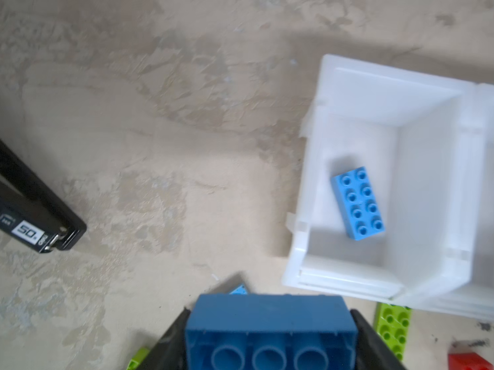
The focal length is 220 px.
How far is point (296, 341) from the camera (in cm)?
8.0
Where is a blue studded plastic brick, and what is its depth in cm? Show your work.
Position in the image: (268, 345)
Edge pixels: (186, 345), (355, 345)
Span in pixels = 355 - 186 = 169 px
Real span ≈ 6.1 cm
Depth = focal length × real span / span in pixels = 220 × 6.1 / 169 = 7.9 cm
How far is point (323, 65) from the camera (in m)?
0.168
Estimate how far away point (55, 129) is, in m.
0.240
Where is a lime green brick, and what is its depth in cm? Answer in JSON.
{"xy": [392, 321], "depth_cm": 22.6}
